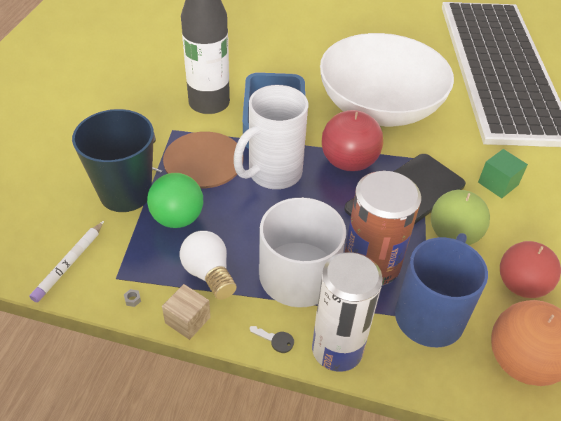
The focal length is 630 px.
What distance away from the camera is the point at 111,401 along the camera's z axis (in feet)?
5.137

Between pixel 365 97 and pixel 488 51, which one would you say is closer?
pixel 365 97

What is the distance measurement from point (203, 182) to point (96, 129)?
0.475 ft

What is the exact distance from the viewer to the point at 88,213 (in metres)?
0.764

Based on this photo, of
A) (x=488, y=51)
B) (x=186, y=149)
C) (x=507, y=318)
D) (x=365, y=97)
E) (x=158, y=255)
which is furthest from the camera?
(x=488, y=51)

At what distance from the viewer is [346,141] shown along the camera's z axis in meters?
0.776

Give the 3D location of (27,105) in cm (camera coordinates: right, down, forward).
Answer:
(-35.9, -14.9, 89.6)

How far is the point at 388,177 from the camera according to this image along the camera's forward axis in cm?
64.8

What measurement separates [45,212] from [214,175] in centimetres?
21.1

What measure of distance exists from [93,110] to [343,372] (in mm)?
517

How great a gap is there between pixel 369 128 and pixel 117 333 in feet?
1.260

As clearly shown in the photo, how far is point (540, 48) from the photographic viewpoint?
1041 mm

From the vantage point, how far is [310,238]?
0.730 m

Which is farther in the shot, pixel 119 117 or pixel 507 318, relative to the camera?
pixel 119 117

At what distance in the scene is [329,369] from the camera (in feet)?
2.069

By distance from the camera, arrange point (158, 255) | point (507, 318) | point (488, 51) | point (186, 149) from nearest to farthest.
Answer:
point (507, 318) → point (158, 255) → point (186, 149) → point (488, 51)

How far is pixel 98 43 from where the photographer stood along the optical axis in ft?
3.297

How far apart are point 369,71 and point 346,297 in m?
0.513

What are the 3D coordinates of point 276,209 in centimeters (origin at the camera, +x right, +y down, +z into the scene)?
(-0.4, -0.1, 68.0)

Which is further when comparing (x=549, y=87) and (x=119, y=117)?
(x=549, y=87)

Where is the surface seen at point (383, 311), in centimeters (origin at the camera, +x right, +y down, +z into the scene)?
(11.2, 11.0, 68.4)

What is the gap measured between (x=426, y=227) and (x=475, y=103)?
25.1cm

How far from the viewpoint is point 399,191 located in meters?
0.635
